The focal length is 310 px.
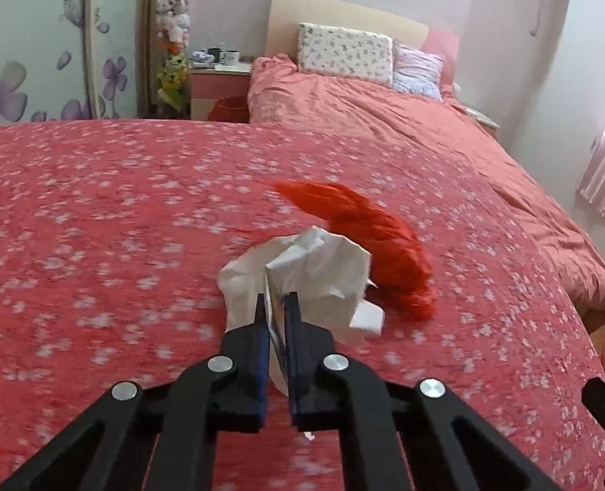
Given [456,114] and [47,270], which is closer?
[47,270]

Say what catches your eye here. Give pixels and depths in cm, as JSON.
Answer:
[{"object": "red floral bedspread", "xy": [53, 251], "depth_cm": 17.8}, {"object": "crumpled red plastic bag", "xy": [380, 240], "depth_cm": 19.6}, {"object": "crumpled white paper", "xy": [310, 281], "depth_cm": 13.1}]

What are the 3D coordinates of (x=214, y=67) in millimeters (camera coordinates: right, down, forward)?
(-547, -1133, 1690)

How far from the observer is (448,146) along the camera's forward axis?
1.29m

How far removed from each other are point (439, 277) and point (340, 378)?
19.8 cm

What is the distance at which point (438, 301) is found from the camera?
0.22m

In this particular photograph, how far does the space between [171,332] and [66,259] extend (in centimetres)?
10.4

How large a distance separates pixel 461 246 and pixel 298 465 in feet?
0.81

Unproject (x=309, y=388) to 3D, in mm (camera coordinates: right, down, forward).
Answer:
(2, 37, 74)

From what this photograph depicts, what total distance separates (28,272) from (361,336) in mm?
224

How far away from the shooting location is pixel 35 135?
0.30 meters

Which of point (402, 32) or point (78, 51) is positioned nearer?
point (78, 51)

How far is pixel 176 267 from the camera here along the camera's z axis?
0.657 feet

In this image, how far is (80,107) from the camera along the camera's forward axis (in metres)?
1.14

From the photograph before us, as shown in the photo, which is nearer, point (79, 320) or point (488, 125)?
point (79, 320)

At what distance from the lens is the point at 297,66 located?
1.75 metres

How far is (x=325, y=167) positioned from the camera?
13.32 inches

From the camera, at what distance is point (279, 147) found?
357mm
